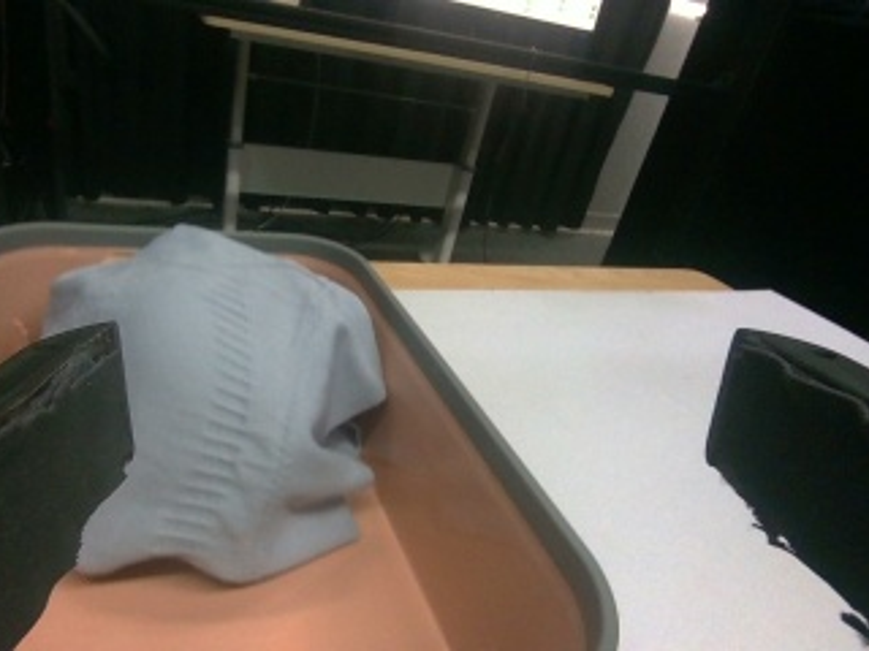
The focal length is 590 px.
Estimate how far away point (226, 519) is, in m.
0.220
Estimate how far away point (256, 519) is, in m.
0.223
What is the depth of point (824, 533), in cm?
6.9
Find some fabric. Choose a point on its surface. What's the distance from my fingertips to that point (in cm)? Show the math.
Where the fingertips would meet: at (414, 365), depth ~ 11.4 cm
Fabric: at (245, 332), depth ~ 24.5 cm
Ahead = object depth - fingertip depth = 24.5 - 11.4 = 13.1 cm
Right of the fingertips ~ -5.9 cm
Down from the fingertips ~ -0.5 cm
Straight-line distance = sqrt(ahead**2 + right**2 + down**2) = sqrt(13.1**2 + (-5.9)**2 + (-0.5)**2) = 14.4 cm
